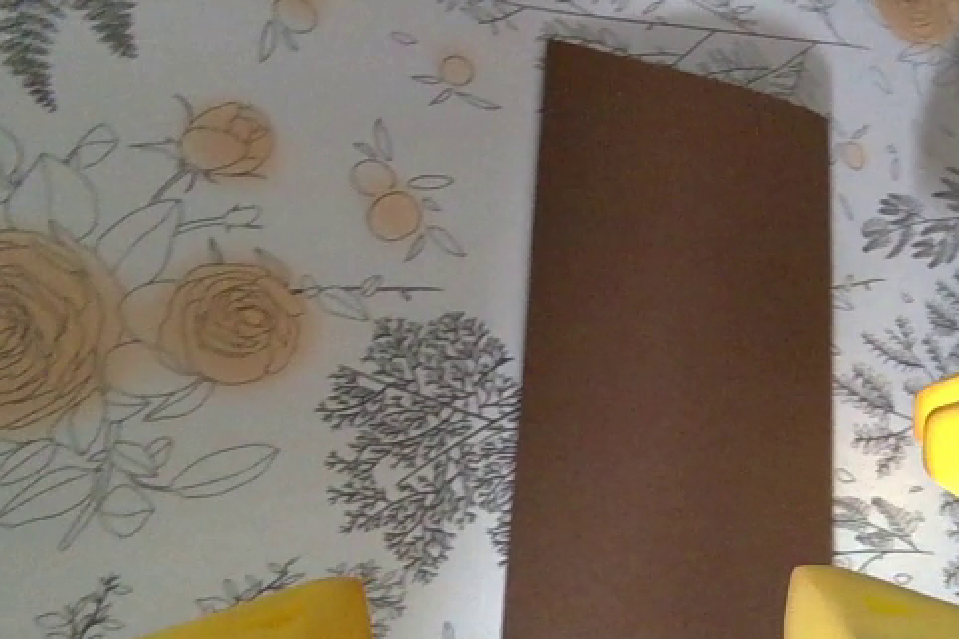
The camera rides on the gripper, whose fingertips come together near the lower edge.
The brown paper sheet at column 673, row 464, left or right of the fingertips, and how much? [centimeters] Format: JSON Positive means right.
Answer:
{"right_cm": 2.6}
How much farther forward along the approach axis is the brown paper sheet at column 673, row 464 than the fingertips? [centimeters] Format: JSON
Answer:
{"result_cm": 9.7}
